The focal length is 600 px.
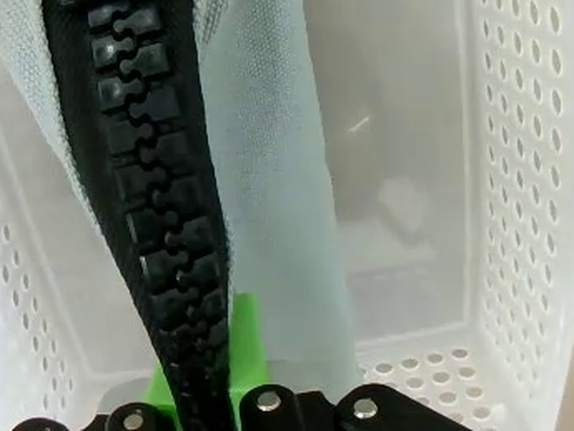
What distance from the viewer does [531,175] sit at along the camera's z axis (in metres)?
0.193

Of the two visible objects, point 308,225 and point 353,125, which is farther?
point 353,125

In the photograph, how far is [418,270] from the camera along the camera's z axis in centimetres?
25.9

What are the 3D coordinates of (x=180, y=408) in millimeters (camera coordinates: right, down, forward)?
(-21, 41, 121)

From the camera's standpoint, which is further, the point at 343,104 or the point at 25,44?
the point at 343,104

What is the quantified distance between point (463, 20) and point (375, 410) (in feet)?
0.502

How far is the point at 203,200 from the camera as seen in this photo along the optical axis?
0.108 meters

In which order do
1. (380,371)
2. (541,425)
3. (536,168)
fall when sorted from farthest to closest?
(380,371) → (541,425) → (536,168)

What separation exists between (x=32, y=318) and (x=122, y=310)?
0.040 metres

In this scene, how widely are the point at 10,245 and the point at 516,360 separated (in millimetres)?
209

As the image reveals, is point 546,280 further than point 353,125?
No

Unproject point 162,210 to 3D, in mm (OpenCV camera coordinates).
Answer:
(-22, -1, 106)

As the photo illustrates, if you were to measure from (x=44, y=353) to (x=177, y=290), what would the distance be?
0.162m

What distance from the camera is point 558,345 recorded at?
7.64 inches

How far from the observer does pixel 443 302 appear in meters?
0.269

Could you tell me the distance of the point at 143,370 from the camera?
10.77 inches

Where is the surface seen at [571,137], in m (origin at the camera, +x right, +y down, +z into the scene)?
(0.084, -0.021, 0.163)

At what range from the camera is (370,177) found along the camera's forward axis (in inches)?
9.30

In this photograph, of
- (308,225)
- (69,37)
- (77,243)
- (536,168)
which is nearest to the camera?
(69,37)

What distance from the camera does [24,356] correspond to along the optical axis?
0.226 meters

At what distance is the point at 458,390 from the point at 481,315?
0.118ft

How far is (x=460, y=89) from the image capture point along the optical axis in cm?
22.2
